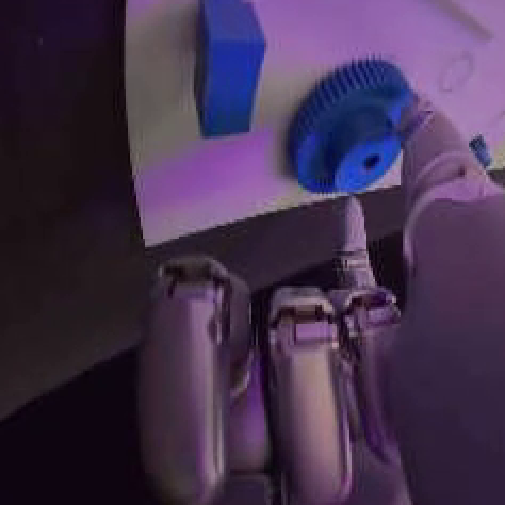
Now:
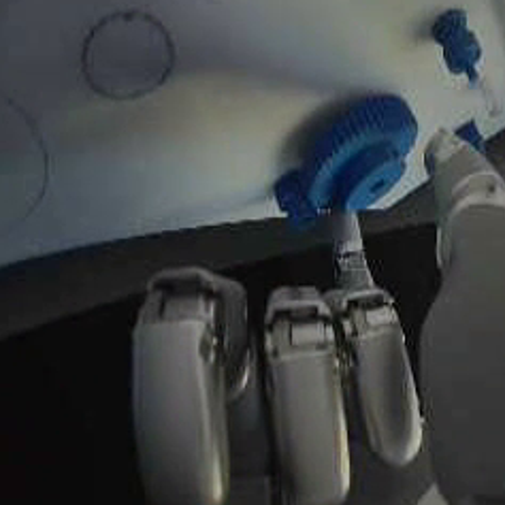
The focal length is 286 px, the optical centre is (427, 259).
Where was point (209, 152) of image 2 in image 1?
[452, 124]
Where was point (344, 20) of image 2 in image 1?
out of view
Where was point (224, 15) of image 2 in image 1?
[489, 54]
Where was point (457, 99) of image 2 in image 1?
out of view
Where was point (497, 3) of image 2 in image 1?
out of view
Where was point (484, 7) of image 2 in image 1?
out of view
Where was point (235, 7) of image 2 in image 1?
[494, 51]
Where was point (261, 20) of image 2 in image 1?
[498, 55]
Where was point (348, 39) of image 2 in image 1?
out of view
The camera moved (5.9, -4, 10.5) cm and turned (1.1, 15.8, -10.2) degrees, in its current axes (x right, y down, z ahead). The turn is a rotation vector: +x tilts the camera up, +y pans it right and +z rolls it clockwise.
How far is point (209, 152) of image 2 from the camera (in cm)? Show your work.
Same point in image 1: (452, 124)
Lens distortion: too large to triangulate
Depth by eye ≈ 8.6 cm
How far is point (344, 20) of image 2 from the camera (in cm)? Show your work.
Same point in image 1: out of view, so can't triangulate
Depth by eye ≈ 7.2 cm
